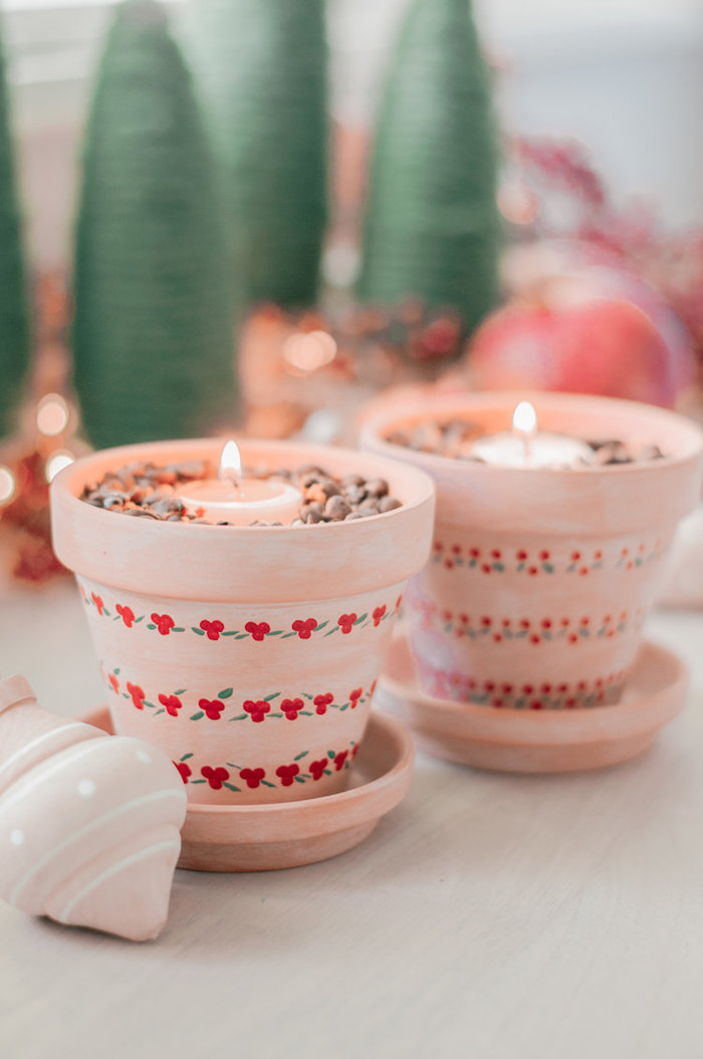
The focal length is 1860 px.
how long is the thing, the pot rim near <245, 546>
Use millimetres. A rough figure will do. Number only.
102
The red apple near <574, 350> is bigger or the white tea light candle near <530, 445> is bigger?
red apple
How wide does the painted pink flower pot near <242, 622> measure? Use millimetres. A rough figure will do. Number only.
99
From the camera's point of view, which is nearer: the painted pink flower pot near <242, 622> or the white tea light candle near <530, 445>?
painted pink flower pot
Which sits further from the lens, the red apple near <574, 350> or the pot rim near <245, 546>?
red apple
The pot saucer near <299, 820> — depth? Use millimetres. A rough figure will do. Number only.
523
